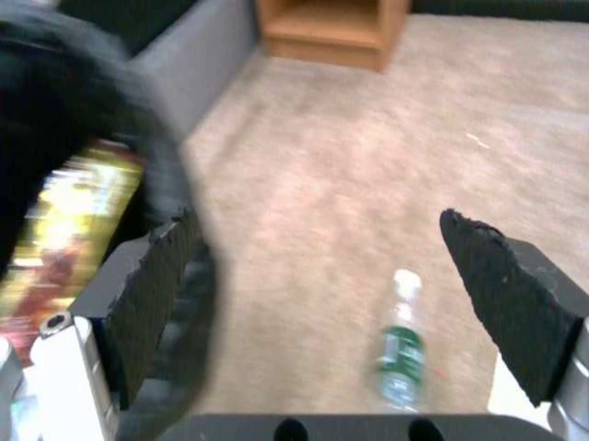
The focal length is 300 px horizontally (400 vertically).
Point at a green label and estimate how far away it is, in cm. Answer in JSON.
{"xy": [402, 359], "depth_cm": 37.7}
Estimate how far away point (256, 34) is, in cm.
102.8
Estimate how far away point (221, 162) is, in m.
0.741
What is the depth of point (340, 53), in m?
0.876
